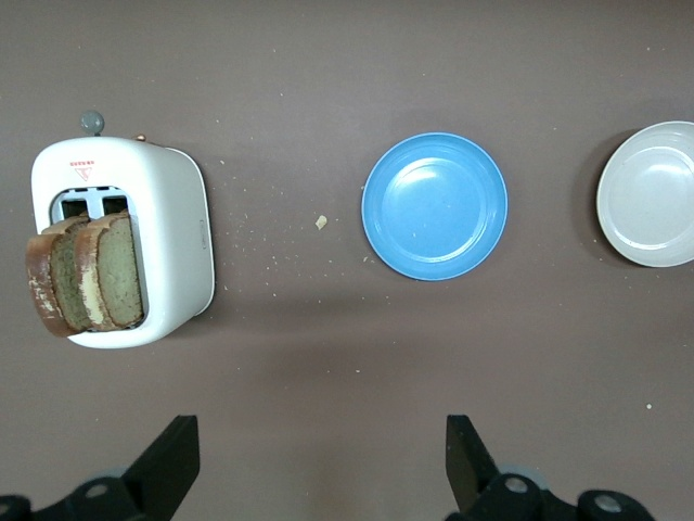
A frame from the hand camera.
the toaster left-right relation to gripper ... left
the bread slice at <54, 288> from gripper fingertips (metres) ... 0.325
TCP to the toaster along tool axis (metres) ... 0.267
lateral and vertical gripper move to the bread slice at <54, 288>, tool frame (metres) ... left: 0.251; up: 0.024
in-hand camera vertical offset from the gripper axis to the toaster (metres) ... up: 0.128
